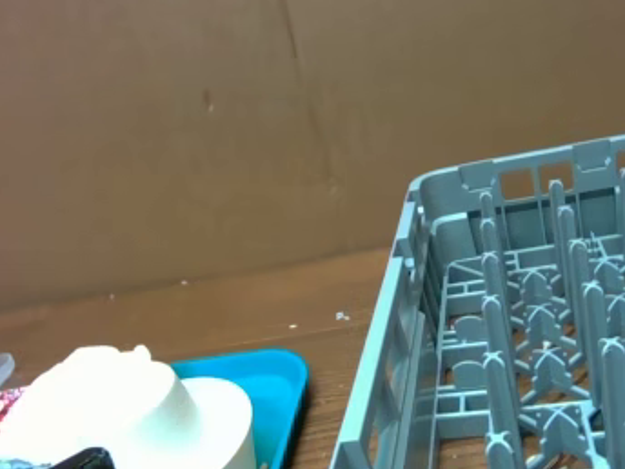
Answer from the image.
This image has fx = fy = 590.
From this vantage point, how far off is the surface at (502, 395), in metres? 0.28
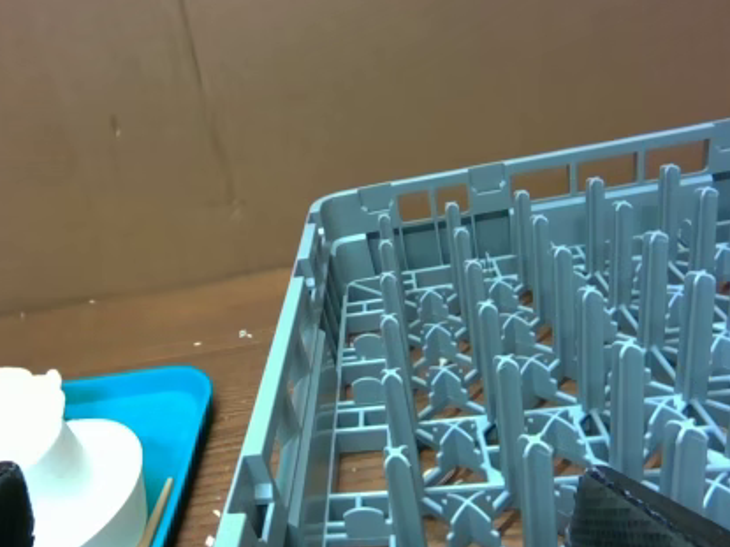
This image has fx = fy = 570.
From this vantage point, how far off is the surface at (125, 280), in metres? 0.65
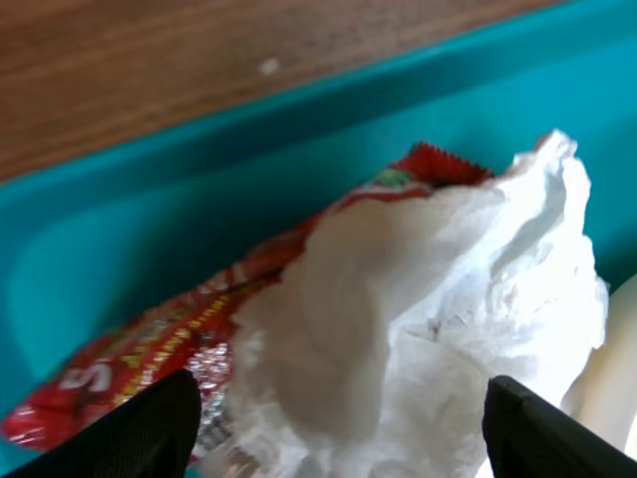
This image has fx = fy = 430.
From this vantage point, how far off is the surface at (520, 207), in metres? 0.10
